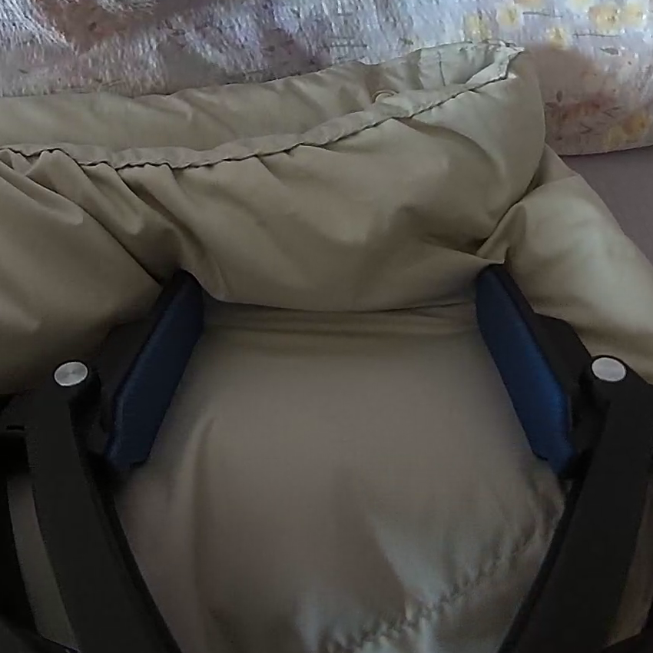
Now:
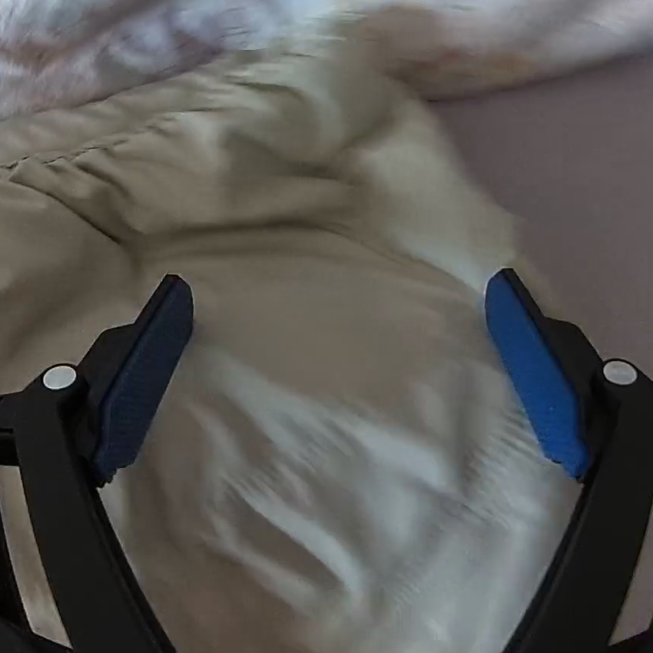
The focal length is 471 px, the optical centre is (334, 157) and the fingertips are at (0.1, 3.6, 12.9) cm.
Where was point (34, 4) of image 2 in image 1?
out of view
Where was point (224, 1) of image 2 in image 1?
[335, 2]
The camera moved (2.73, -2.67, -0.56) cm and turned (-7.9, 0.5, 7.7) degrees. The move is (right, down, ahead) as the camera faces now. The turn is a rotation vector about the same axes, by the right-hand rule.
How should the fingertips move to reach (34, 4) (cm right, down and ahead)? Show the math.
Match in image 1: out of view, so can't triangulate
Estimated depth ≈ 15.0 cm
Right of the camera ≈ -11.8 cm
Down from the camera ≈ -6.0 cm
From the fingertips = (right, down, depth) - fingertips = (-11.8, -6.0, 15.0) - (0.1, 3.6, 12.9) = (-11.9, -9.6, 2.1) cm
Between the fingers? no
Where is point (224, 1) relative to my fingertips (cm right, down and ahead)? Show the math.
Match in image 1: (335, 2)
Lens distortion: small
With the camera's turn undone = (335, 2) rotated by (7.9, -0.5, -7.7) degrees = (304, -72)
Shift in x = 304 - 224 = 80 px
Pixels from centre = 304 - 334 = -30 px
Depth = (focal length * move right - pixels from centre * move ahead) / shift = (471 * 2.73 - (-30) * (-0.56)) / 80 = (1285.83 - 16.8) / 80 = 1269.03 / 80 = 15.9 cm
Right of the camera ≈ -4.0 cm
Down from the camera ≈ -5.6 cm
From the fingertips = (right, down, depth) - fingertips = (-4.0, -5.6, 15.9) - (0.1, 3.6, 12.9) = (-4.1, -9.2, 3.0) cm
Between the fingers? no
